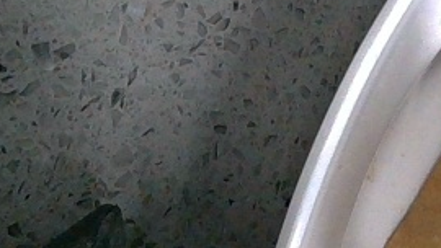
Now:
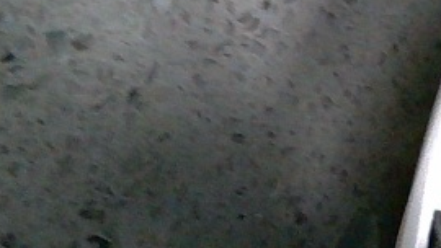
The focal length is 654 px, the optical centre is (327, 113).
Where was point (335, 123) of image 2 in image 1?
[315, 110]
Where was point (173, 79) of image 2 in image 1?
[153, 79]
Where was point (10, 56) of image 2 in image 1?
[1, 67]
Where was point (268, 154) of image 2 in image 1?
[251, 142]
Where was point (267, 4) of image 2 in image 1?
[235, 5]
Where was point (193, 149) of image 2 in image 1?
[178, 141]
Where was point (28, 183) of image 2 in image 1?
[27, 178]
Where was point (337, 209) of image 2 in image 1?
hidden
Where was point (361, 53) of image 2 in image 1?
[334, 43]
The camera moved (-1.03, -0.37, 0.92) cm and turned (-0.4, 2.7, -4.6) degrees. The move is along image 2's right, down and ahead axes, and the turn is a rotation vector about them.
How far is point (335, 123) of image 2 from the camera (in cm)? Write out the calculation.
In image 1: (315, 110)
Lens distortion: small
Without the rotation = (315, 110) rotated by (0.4, -2.7, 4.6) degrees = (285, 103)
Shift in x = 285 - 335 = -50 px
Pixels from centre = 285 - 327 = -42 px
Depth = (focal length * move right - pixels from centre * move ahead) / shift = (654 * (-1.03) - (-42) * 0.92) / (-50) = (-673.62 - (-38.64)) / (-50) = -634.98 / (-50) = 12.7 cm
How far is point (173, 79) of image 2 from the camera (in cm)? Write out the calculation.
In image 1: (153, 79)
Lens distortion: small
Without the rotation = (153, 79) rotated by (0.4, -2.7, 4.6) degrees = (123, 59)
Shift in x = 123 - 173 = -50 px
Pixels from centre = 123 - 327 = -204 px
Depth = (focal length * move right - pixels from centre * move ahead) / shift = (654 * (-1.03) - (-204) * 0.92) / (-50) = (-673.62 - (-187.68)) / (-50) = -485.94 / (-50) = 9.7 cm
